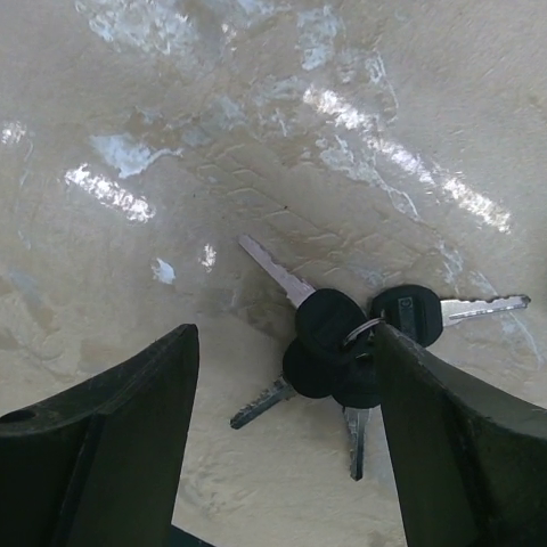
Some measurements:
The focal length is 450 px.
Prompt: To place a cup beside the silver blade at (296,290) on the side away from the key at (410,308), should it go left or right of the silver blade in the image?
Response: left

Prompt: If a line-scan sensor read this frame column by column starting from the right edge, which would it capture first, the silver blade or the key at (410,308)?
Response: the key

